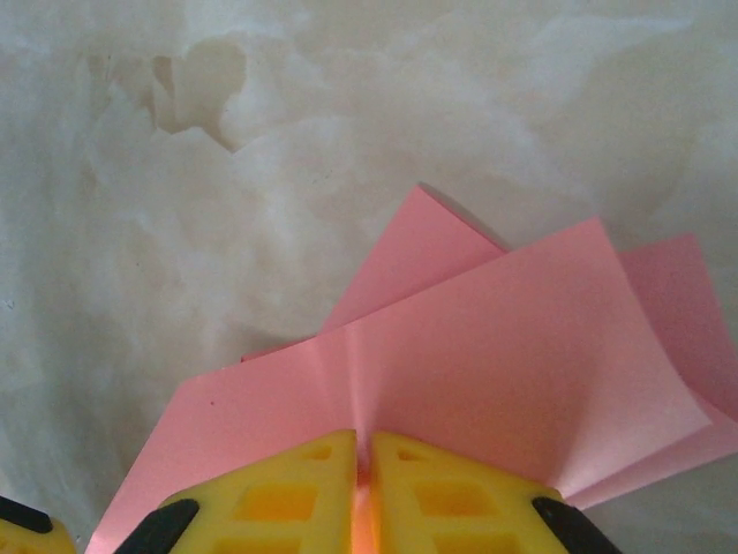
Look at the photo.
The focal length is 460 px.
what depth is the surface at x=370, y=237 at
95 mm.
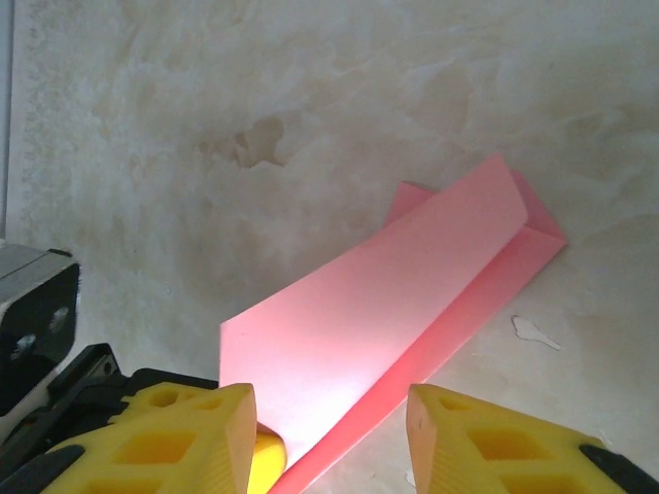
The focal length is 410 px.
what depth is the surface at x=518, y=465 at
59 mm.
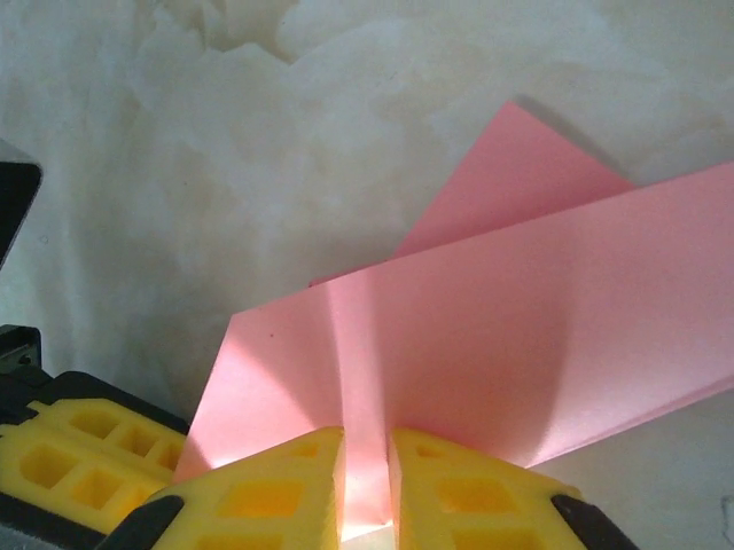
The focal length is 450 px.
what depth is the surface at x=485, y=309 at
88 mm.
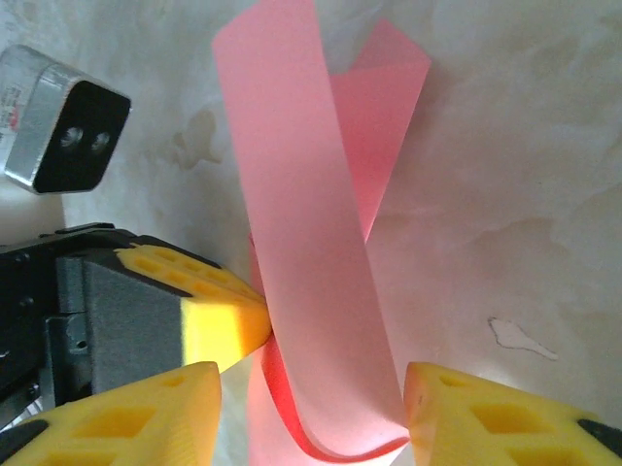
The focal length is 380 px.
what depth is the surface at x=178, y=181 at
204 mm.
